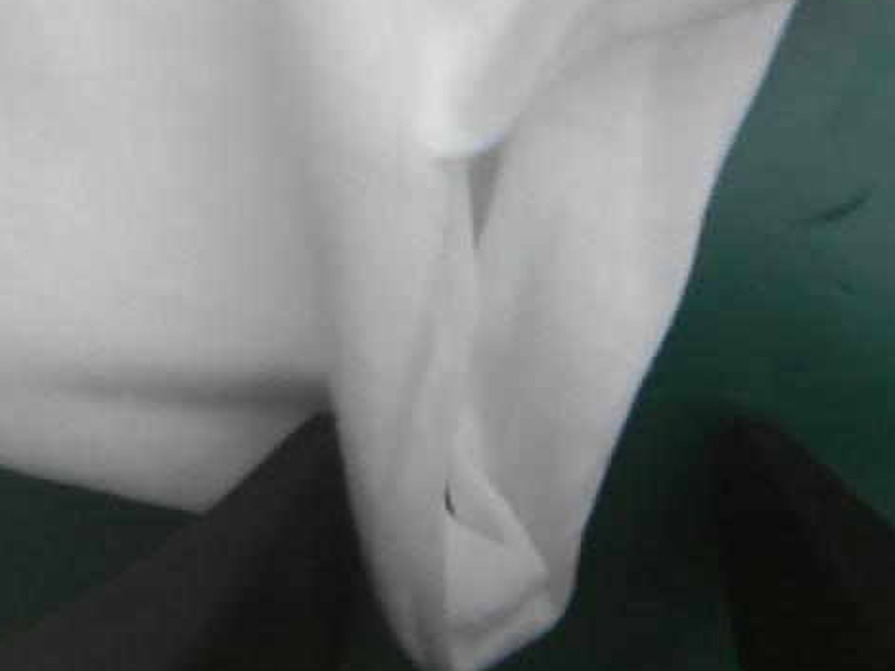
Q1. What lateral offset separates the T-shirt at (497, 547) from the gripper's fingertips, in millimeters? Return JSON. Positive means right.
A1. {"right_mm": -5}

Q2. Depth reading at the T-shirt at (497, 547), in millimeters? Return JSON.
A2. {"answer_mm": 108}

